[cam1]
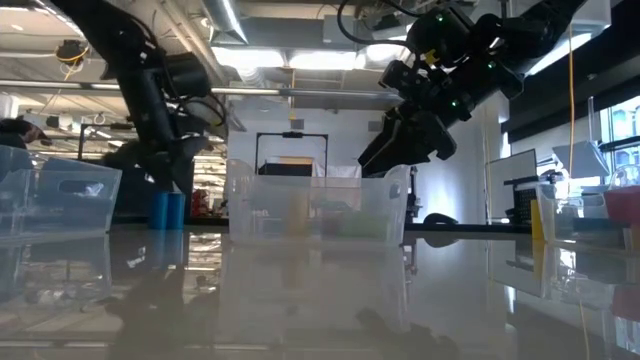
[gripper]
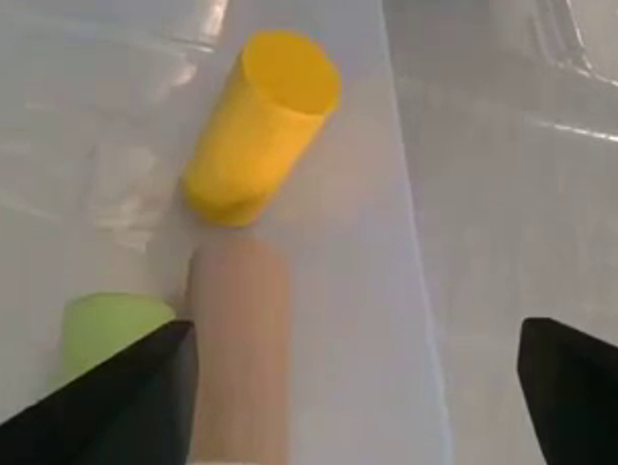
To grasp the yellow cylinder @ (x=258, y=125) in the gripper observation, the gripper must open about 2.8cm.
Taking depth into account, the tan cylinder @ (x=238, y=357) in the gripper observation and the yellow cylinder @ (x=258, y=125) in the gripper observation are 6.2cm apart.
